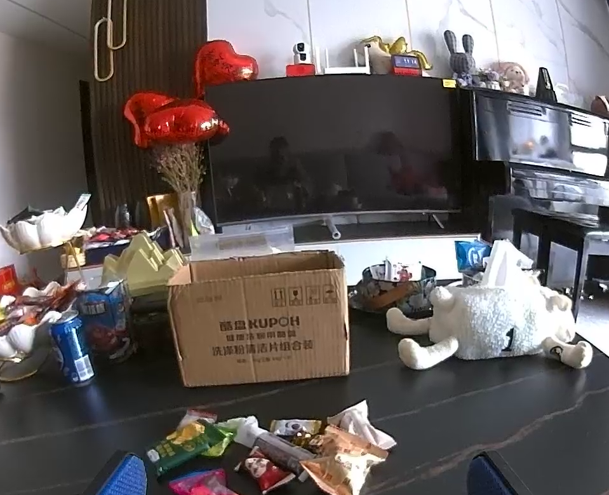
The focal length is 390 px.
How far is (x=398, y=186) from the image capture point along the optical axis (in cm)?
192.1

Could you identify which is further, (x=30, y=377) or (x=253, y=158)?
(x=253, y=158)

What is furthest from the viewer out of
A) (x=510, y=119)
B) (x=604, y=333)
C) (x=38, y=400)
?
(x=510, y=119)

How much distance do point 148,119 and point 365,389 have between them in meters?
1.530

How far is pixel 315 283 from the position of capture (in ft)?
1.569

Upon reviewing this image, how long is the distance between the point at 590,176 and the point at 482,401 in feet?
5.500

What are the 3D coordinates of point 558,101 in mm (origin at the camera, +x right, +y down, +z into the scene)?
(1347, -885, 1713)

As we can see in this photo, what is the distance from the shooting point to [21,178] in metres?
2.532

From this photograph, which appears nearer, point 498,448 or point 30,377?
point 498,448

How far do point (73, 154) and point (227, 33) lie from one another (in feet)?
7.810

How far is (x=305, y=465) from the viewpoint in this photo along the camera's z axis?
0.309 meters

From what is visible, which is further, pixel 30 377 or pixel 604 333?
pixel 604 333

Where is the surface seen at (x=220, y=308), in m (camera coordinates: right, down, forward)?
(-0.105, 0.075, 0.480)

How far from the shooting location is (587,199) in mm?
1534

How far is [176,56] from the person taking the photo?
180.2cm

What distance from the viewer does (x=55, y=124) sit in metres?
2.999

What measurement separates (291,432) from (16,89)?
3444 millimetres

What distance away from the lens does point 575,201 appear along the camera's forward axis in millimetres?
1536

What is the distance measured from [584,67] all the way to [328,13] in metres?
1.646

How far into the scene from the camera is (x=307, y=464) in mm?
310

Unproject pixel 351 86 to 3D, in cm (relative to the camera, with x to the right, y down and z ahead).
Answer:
(22.1, -79.8, 179.3)

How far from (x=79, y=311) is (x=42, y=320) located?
6.9 cm

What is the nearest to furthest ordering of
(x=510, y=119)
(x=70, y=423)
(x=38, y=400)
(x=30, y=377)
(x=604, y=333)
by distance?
(x=70, y=423), (x=38, y=400), (x=30, y=377), (x=604, y=333), (x=510, y=119)
